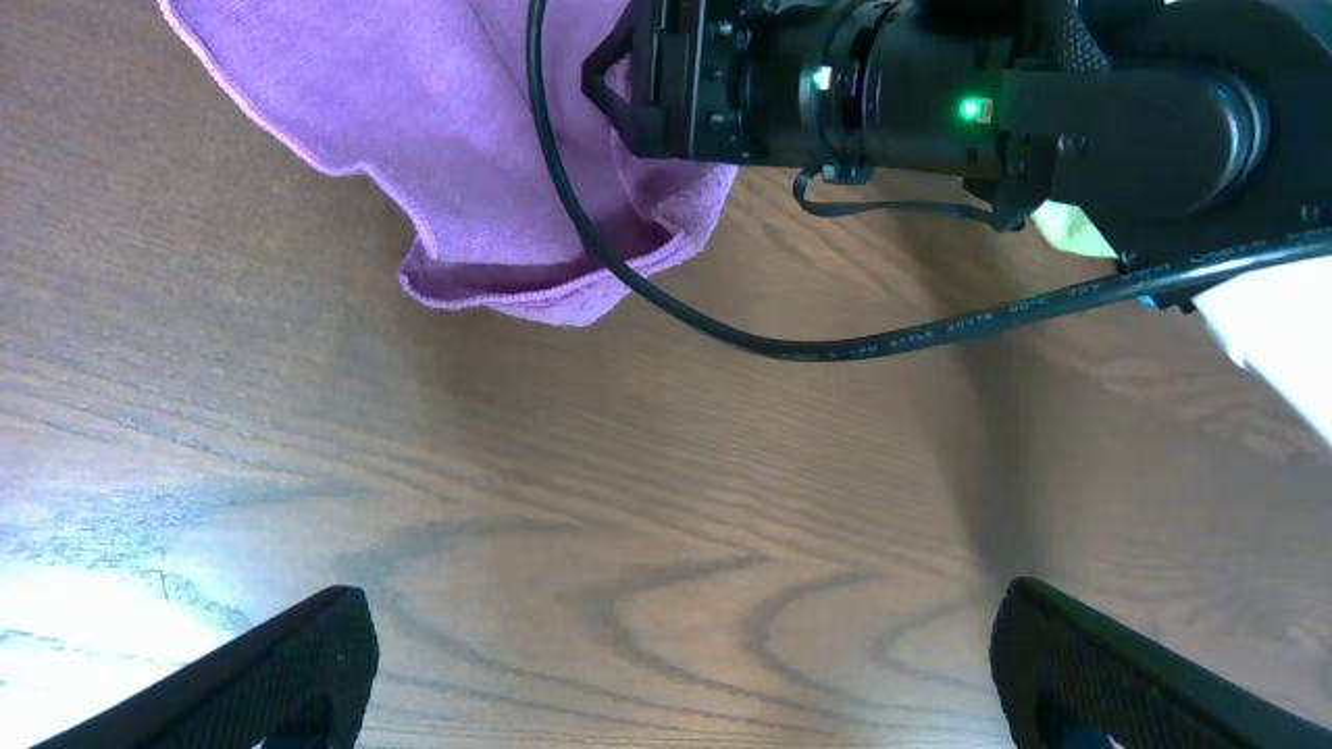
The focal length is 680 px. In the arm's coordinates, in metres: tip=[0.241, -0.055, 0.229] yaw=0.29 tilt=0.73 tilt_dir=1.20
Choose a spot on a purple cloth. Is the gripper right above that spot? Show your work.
Purple cloth: pixel (381, 82)
Going straight down, the gripper lands at: (412, 493)
Error right in the picture: about -0.024 m
Error up in the picture: about 0.182 m
Picture right, in the arm's axes = (cos(yaw), sin(yaw)) = (cos(0.29), sin(0.29)) = (0.958, 0.286)
Picture up, in the arm's axes = (-sin(yaw), cos(yaw)) = (-0.286, 0.958)
Move = error right * picture right + error up * picture up = -0.024 * (0.958, 0.286) + 0.182 * (-0.286, 0.958) = (-0.075, 0.167) m
New position = tip + move = (0.241, -0.055) + (-0.075, 0.167) = (0.166, 0.112) m
Distance to move = sqrt((-0.075)^2 + 0.167^2) = 0.183 m
Lined up (within 0.02 m)? 0.183 >= 0.02, so no
